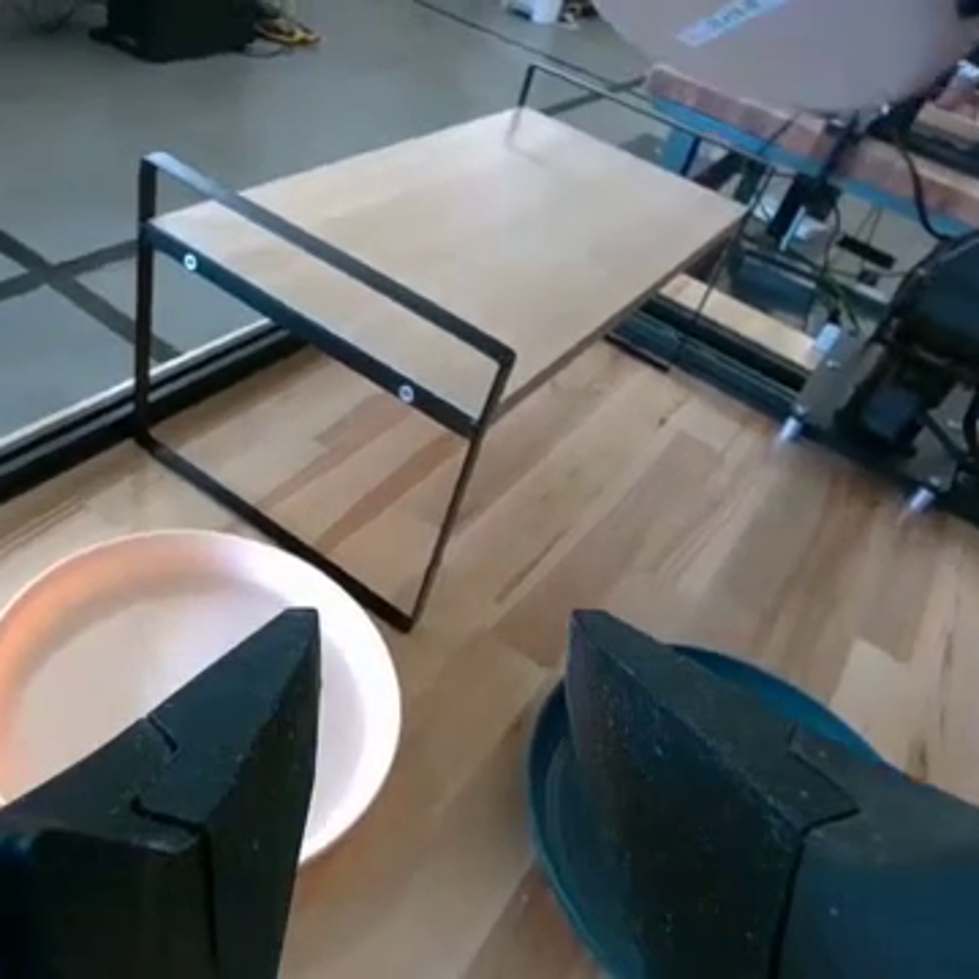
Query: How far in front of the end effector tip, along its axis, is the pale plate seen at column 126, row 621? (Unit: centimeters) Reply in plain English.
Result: Measured along the approach axis, the fingertips are short of the pale plate seen at column 126, row 621 by 29.0 centimeters.
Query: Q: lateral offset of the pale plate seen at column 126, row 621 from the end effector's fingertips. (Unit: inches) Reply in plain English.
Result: To line the gripper up with the pale plate seen at column 126, row 621, it needs to move 5.3 inches to the left.
